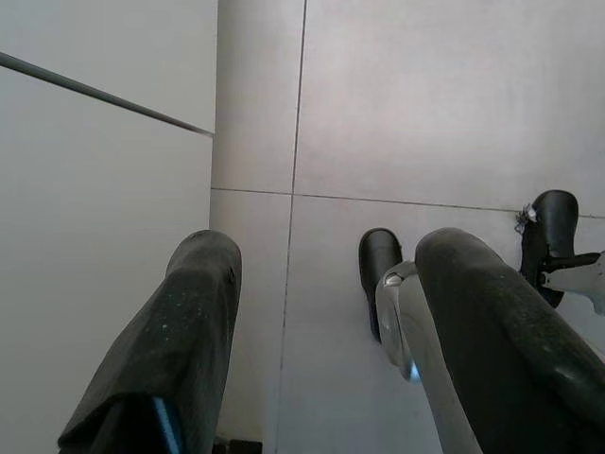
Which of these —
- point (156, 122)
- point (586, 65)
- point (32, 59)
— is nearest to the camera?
point (32, 59)

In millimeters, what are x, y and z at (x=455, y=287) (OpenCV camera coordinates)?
(32, 13, 82)

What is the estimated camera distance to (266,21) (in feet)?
1.999

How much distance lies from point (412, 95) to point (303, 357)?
1.550 feet

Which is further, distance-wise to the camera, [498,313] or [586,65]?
[586,65]

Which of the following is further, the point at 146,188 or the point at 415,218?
the point at 415,218

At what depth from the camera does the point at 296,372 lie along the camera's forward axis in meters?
0.665

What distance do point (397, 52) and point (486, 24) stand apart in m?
0.139

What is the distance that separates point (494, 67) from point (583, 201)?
0.253m

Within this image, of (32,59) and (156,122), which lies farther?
(156,122)

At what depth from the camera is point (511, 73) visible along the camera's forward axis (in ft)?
1.930

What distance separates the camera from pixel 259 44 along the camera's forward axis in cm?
61.5

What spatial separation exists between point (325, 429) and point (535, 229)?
49.0 cm

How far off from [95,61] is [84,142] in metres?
0.061

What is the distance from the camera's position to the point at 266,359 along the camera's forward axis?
669mm

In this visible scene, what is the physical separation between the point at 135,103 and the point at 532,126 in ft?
1.867

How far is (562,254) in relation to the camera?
593 mm

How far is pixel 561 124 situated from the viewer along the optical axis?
0.590 meters

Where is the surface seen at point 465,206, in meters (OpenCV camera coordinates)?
(0.260, -0.033, 0.620)

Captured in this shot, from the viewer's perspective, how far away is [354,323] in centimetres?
65.6

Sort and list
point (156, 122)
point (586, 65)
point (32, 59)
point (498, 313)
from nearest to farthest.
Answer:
point (498, 313), point (32, 59), point (156, 122), point (586, 65)

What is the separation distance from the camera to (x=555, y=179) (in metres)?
0.599

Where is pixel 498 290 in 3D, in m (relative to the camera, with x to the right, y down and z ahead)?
(0.036, 0.012, 0.070)
